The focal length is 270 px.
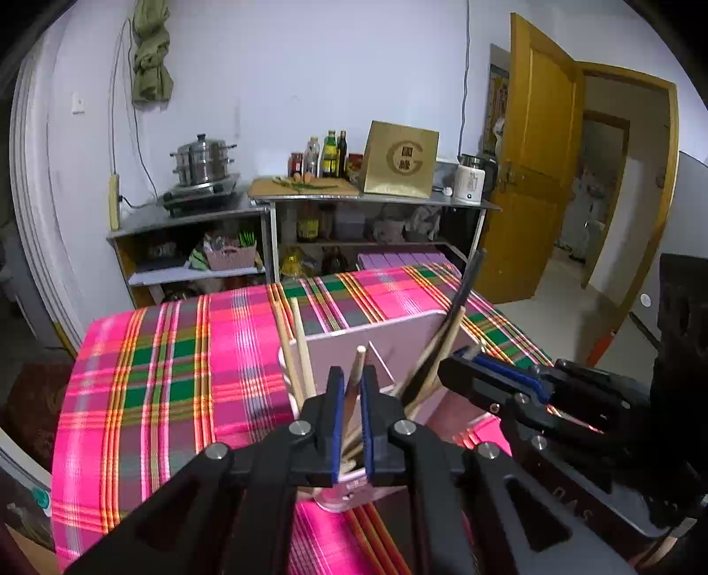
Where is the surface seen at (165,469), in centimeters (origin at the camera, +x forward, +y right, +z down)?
(19.9, -19.7, 17.7)

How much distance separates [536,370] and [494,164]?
132.6 centimetres

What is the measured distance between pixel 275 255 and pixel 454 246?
41.12 inches

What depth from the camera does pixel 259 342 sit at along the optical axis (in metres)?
0.375

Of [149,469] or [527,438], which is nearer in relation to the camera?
[527,438]

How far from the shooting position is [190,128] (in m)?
1.007

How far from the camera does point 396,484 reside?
0.216ft

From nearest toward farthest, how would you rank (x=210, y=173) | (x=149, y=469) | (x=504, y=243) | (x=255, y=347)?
(x=149, y=469) < (x=255, y=347) < (x=210, y=173) < (x=504, y=243)

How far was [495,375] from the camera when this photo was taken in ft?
0.377

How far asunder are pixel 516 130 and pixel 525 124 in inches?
3.80

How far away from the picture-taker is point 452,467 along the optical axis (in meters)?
0.064

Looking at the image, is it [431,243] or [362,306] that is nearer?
[362,306]

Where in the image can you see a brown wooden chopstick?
[356,372]

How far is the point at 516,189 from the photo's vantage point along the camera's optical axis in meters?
1.232

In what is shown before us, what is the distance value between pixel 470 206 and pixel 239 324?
1144 millimetres

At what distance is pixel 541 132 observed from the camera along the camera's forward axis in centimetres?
104.6

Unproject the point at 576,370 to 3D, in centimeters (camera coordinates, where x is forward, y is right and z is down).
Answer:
(11.9, 13.8, 4.0)

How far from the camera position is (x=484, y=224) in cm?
133.8
